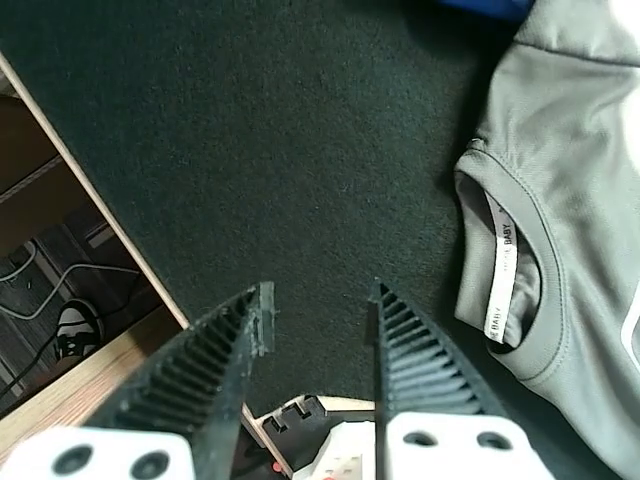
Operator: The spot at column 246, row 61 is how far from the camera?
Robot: about 26.1 cm
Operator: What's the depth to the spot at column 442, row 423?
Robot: about 7.9 cm
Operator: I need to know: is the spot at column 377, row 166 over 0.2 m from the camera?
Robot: yes
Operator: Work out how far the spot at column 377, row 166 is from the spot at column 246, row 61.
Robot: about 9.6 cm
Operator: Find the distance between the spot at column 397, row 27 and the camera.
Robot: about 25.0 cm
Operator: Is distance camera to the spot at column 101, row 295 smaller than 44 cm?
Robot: no
